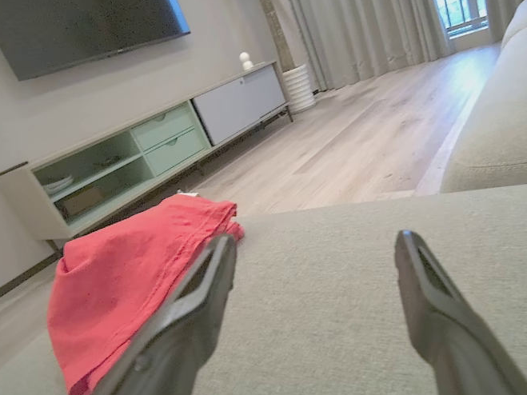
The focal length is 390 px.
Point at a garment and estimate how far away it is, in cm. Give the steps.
Pixel: (125, 273)
Opposite edges: (52, 346), (197, 195)
Size in the image = sqrt((197 - 52)^2 + (346 - 195)^2) = 209 px
Real size ≈ 21.9 cm
Distance from the camera = focal length * real size / size in the image = 390 * 21.9 / 209 = 40.9 cm
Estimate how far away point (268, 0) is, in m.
3.253
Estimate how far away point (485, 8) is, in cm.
314.9
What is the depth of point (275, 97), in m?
3.031
